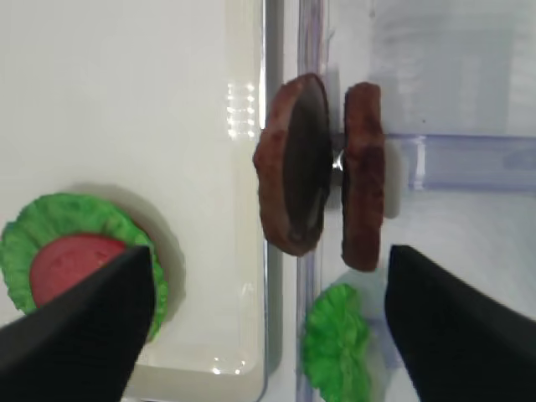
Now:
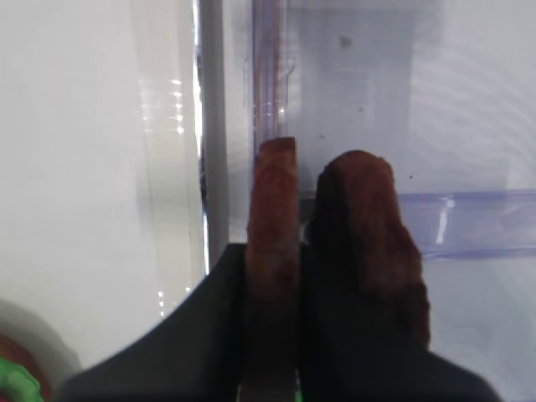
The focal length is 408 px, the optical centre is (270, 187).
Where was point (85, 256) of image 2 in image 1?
[186, 167]
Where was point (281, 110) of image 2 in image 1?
[323, 64]
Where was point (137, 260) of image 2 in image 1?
[219, 172]
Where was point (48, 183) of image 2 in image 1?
[166, 115]
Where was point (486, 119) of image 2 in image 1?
[486, 72]
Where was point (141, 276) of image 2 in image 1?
[221, 185]
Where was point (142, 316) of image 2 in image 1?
[221, 214]
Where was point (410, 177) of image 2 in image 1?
[423, 121]
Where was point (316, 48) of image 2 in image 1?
[351, 19]
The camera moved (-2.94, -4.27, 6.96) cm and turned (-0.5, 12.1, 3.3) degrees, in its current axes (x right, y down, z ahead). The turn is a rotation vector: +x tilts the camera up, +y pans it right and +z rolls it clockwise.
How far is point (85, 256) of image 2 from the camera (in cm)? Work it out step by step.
Match in image 1: (186, 167)
Lens distortion: small
Corrected for the turn = (186, 167) rotated by (0.5, -12.1, -3.3) degrees = (89, 170)
Shift in y = 170 - 256 = -86 px
Pixels from centre = 170 - 187 = -17 px
Depth = (focal length × move down - pixels from centre × move ahead) / shift = (408 × (-4.27) - (-17) × 6.96) / (-86) = (-1742.16 - (-118.32)) / (-86) = -1623.84 / (-86) = 18.9 cm
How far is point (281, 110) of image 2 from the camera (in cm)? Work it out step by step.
Match in image 1: (323, 64)
Lens distortion: small
Corrected for the turn = (323, 64) rotated by (0.5, -12.1, -3.3) degrees = (229, 60)
Shift in x = 229 - 281 = -52 px
Pixels from centre = 229 - 270 = -41 px
Depth = (focal length × move right - pixels from centre × move ahead) / shift = (408 × (-2.94) - (-41) × 6.96) / (-52) = (-1199.52 - (-285.36)) / (-52) = -914.16 / (-52) = 17.6 cm
